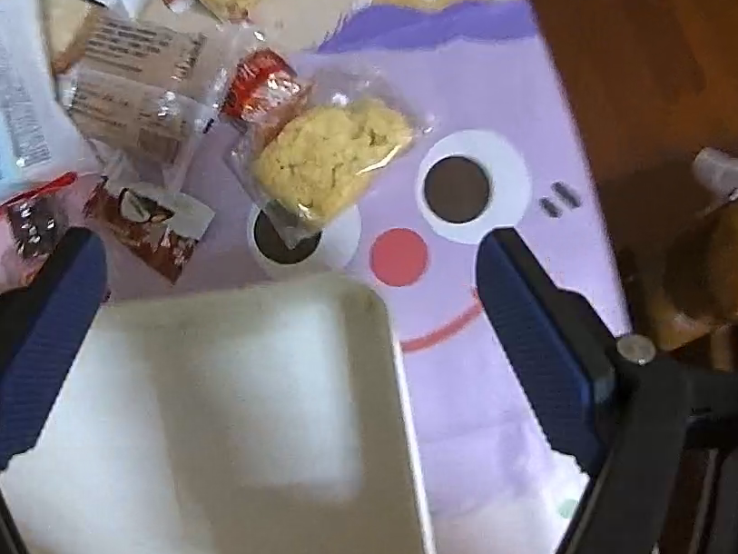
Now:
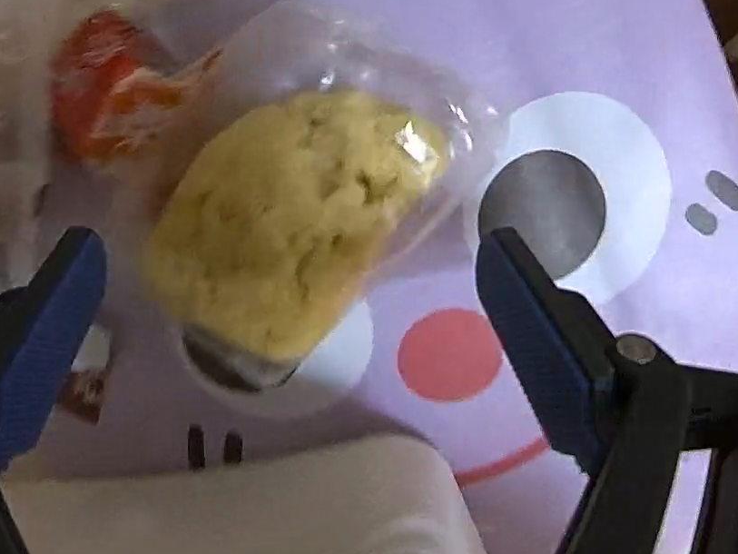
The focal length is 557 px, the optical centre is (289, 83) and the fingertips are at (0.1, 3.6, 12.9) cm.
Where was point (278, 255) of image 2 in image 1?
[326, 160]
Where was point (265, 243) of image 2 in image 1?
[321, 154]
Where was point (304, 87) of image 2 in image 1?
[349, 101]
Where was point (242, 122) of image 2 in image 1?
[319, 107]
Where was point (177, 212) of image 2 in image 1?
[283, 135]
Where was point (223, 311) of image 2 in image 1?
[293, 183]
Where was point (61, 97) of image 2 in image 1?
[239, 77]
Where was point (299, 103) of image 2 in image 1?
[348, 102]
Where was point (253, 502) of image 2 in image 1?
[269, 312]
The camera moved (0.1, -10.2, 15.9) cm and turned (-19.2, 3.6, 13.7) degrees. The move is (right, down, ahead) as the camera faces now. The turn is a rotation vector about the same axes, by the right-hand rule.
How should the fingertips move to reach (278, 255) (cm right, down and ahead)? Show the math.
Same point in image 1: (326, 160)
Lens distortion: small
With the camera's turn undone = (326, 160) rotated by (19.2, -3.6, -13.7) degrees = (286, -34)
Parallax in y = -34 − 255 = -289 px
Pixels from centre = -34 − 83 = -117 px
Depth = (focal length × move down − pixels from centre × move ahead) ÷ parallax = (557 × (-10.2) − (-117) × 15.9) ÷ (-289) = (-5681.4 − (-1860.3)) ÷ (-289) = -3821.1 ÷ (-289) = 13.2 cm
Right of the camera = (x − centre x) × depth ÷ focal length = (278 − 289) × 13.2 ÷ 557 = -0.3 cm
Down from the camera = (y − centre y) × depth ÷ focal length = (255 − 83) × 13.2 ÷ 557 = 4.1 cm
Offset = (right, down, depth) − fingertips = (-0.3, 4.1, 13.2) − (0.1, 3.6, 12.9) = (-0.4, 0.5, 0.3) cm
Between the fingers? yes
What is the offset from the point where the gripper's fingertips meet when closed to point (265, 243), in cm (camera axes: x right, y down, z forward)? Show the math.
Same point in image 1: (321, 154)
Lens distortion: small
With the camera's turn undone = (321, 154) rotated by (19.2, -3.6, -13.7) degrees = (280, -39)
Parallax in y = -39 − 243 = -282 px
Pixels from centre = -39 − 83 = -122 px
Depth = (focal length × move down − pixels from centre × move ahead) ÷ parallax = (557 × (-10.2) − (-122) × 15.9) ÷ (-282) = (-5681.4 − (-1939.8)) ÷ (-282) = -3741.6 ÷ (-282) = 13.3 cm
Right of the camera = (x − centre x) × depth ÷ focal length = (265 − 289) × 13.3 ÷ 557 = -0.6 cm
Down from the camera = (y − centre y) × depth ÷ focal length = (243 − 83) × 13.3 ÷ 557 = 3.8 cm
Offset = (right, down, depth) − fingertips = (-0.6, 3.8, 13.3) − (0.1, 3.6, 12.9) = (-0.7, 0.2, 0.4) cm
Between the fingers? yes
